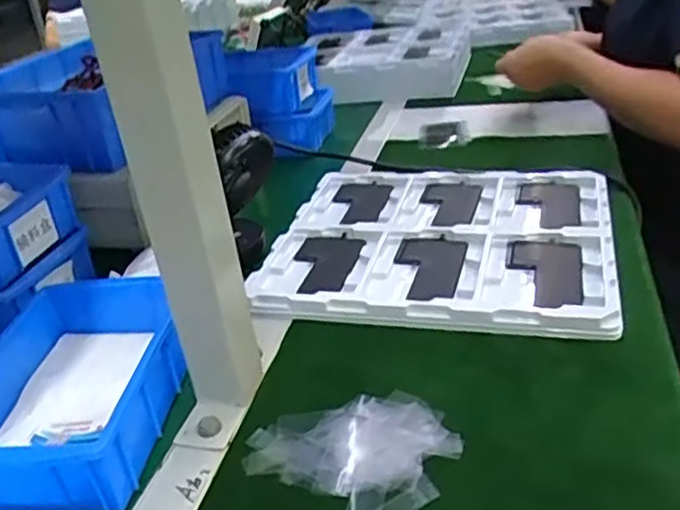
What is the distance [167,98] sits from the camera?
0.39 m

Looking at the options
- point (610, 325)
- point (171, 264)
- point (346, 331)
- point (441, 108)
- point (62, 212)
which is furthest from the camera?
point (441, 108)

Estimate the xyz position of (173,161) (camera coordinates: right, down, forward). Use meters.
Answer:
(-0.100, -0.056, 0.402)

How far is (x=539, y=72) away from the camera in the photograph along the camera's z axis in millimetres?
863

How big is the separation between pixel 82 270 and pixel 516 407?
426mm

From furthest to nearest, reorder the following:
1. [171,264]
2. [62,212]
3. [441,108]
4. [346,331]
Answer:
[441,108]
[62,212]
[346,331]
[171,264]

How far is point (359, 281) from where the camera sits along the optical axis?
1.987ft

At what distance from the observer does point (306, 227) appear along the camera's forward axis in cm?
69.6

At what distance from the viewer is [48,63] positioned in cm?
79.3

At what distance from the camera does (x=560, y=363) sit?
496mm

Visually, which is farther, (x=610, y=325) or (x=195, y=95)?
(x=610, y=325)

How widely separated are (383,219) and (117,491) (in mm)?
378

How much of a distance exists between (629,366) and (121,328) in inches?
15.73

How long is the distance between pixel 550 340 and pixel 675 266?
1.307 feet

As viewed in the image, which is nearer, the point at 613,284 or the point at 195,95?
the point at 195,95

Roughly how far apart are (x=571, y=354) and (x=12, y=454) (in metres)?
0.38

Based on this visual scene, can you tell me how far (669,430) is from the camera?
0.42m

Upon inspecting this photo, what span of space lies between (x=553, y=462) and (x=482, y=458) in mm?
43

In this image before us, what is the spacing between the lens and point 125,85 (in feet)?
1.26

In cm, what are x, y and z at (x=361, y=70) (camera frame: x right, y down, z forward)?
(3.5, -30.3, 110.5)

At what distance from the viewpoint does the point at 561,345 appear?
517 millimetres

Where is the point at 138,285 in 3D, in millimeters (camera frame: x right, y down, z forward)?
(-165, 25, 552)

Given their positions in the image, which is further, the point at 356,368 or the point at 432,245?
the point at 432,245
